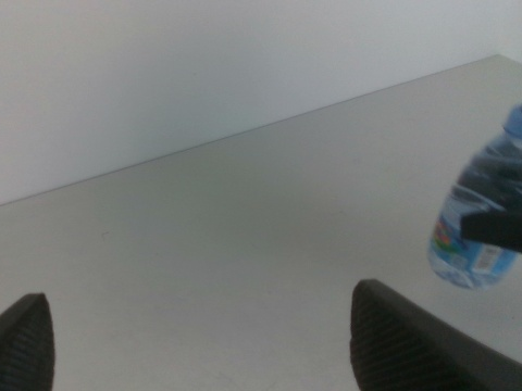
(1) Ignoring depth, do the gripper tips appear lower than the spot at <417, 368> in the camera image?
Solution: No.
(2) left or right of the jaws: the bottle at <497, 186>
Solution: right
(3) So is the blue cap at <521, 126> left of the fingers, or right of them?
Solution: The blue cap at <521, 126>? right.
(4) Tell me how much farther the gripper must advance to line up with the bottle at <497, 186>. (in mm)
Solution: Close to 235 millimeters.
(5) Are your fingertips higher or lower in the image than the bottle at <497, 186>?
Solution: The fingertips are lower in the image.
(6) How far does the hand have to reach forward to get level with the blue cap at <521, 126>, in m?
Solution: About 0.240 meters.
